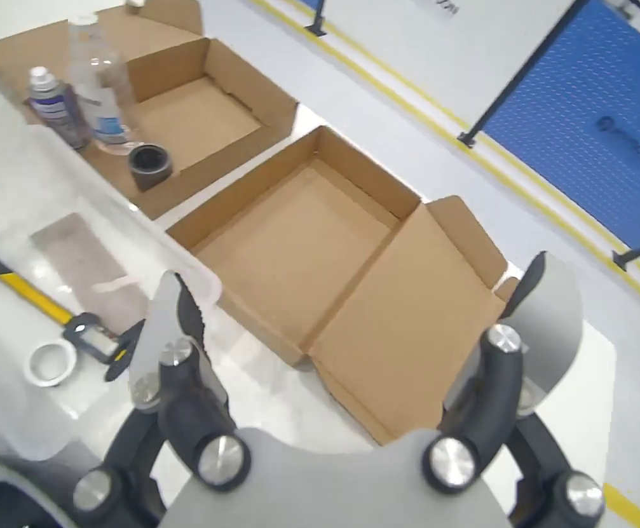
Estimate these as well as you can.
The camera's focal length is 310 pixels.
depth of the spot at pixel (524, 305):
3.2 inches
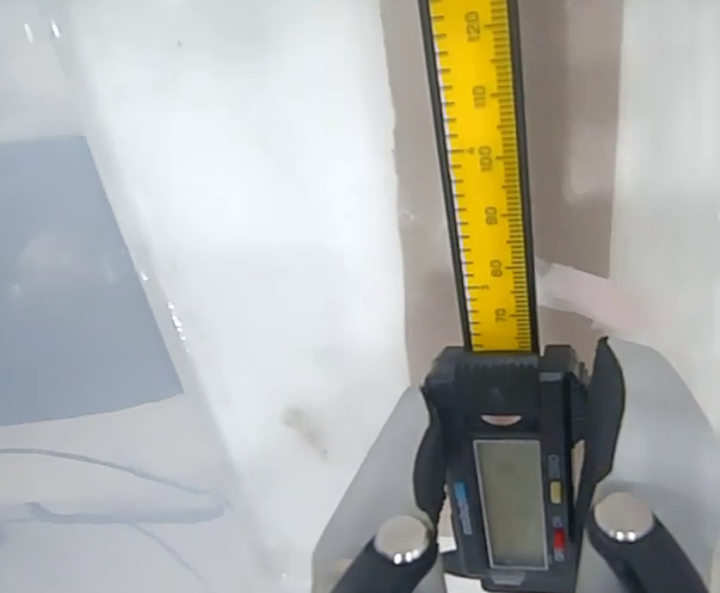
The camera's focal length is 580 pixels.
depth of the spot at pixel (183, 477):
8.5 inches
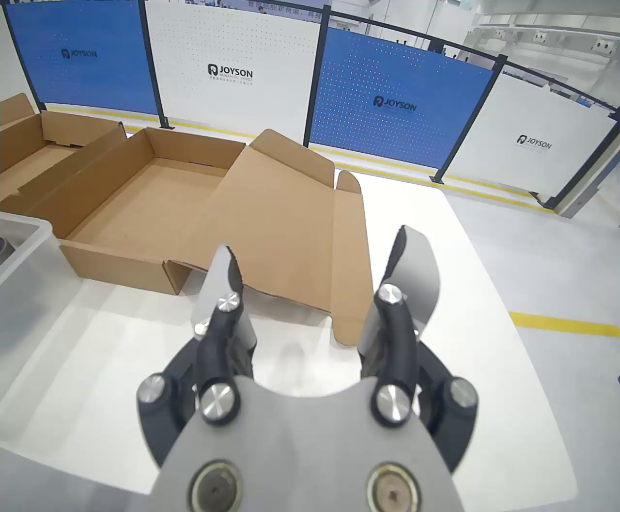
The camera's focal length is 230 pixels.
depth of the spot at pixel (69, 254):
10.0 inches
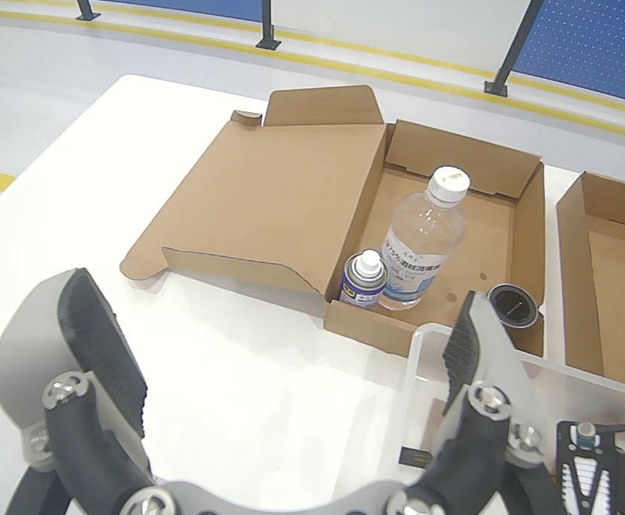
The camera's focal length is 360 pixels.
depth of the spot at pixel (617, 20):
73.1 inches
